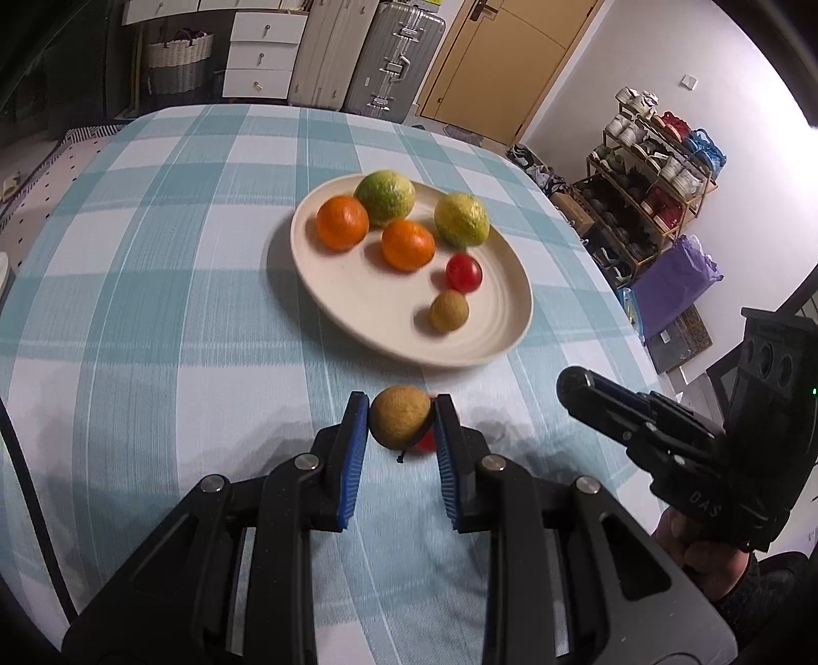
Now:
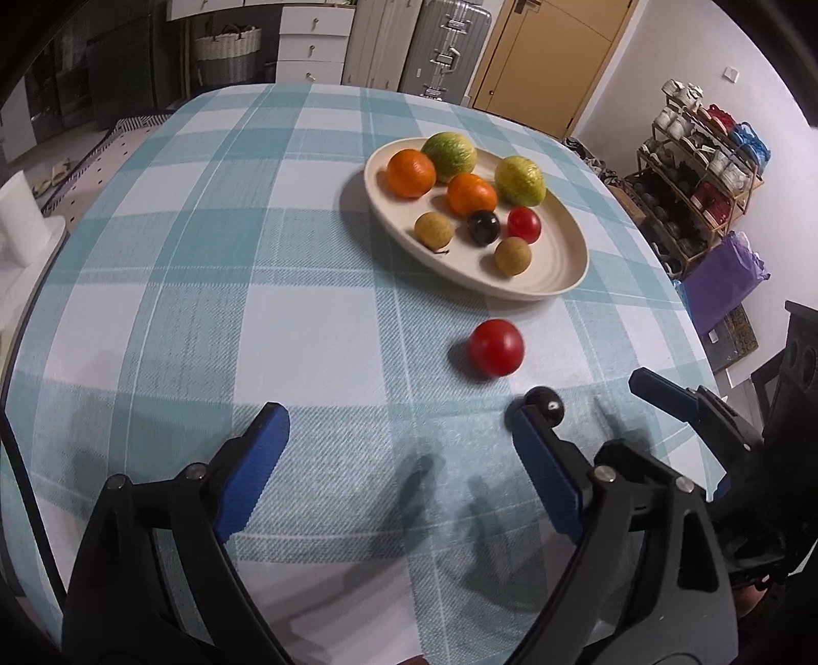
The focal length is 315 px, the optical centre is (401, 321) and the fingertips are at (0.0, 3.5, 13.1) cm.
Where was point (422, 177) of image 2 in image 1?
[354, 228]
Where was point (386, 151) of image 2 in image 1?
[317, 195]
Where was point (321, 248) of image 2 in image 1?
[248, 318]
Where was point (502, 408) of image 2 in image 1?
[439, 479]
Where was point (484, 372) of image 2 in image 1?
[421, 447]
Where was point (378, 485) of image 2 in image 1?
[321, 561]
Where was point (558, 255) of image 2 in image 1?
[500, 300]
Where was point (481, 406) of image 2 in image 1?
[418, 481]
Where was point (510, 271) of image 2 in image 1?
[447, 330]
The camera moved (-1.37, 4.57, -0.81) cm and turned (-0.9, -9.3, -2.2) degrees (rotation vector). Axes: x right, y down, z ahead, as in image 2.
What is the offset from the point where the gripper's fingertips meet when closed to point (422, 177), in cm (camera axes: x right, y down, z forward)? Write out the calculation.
Same point in image 1: (354, 228)
Lens distortion: too large to triangulate
Depth by eye ~ 25.3 cm
Right of the camera ~ 1.8 cm
Down from the camera ~ -12.5 cm
Offset = (right, down, depth) - fingertips = (1.8, -12.5, 25.3) - (0.0, 3.5, 13.1) = (1.8, -16.0, 12.2) cm
Would the fingertips close on that exact spot? no
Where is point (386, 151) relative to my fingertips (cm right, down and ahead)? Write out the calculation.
Same point in image 1: (317, 195)
Lens distortion: too large to triangulate
Depth by eye ~ 27.6 cm
Right of the camera ~ -1.5 cm
Down from the camera ~ -16.6 cm
Offset = (right, down, depth) - fingertips = (-1.5, -16.6, 27.6) - (0.0, 3.5, 13.1) = (-1.5, -20.1, 14.5) cm
Would the fingertips close on that exact spot? no
